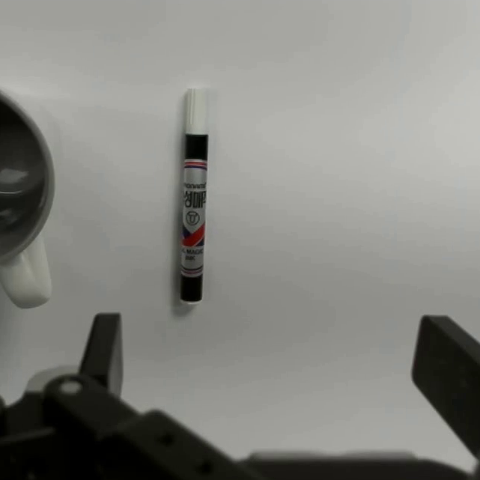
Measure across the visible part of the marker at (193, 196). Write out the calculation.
Actual size ≈ 14.3 cm
Opposite edges: (191, 303), (197, 88)
Apparent size = √((197 − 191)² + (303 − 88)²) = 215 px
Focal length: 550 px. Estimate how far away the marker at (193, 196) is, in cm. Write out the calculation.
Depth = focal length × actual size ÷ apparent size = 550 × 14.3 ÷ 215 = 36.6 cm
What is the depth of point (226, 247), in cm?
39.2
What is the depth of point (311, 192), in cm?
38.6
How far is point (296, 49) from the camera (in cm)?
35.7
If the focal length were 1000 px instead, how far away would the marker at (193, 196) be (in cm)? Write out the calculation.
Depth = focal length × actual size ÷ apparent size = 1000 × 14.3 ÷ 215 = 66.5 cm
